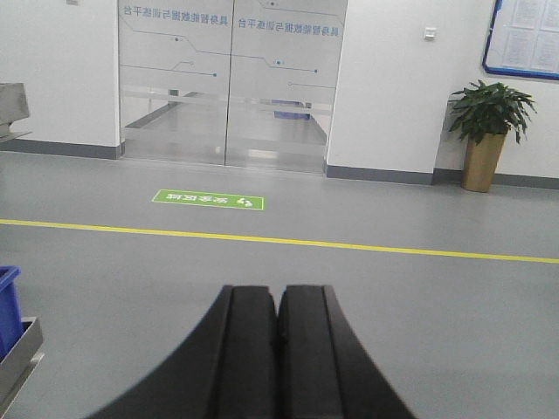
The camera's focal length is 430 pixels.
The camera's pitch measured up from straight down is 70°.
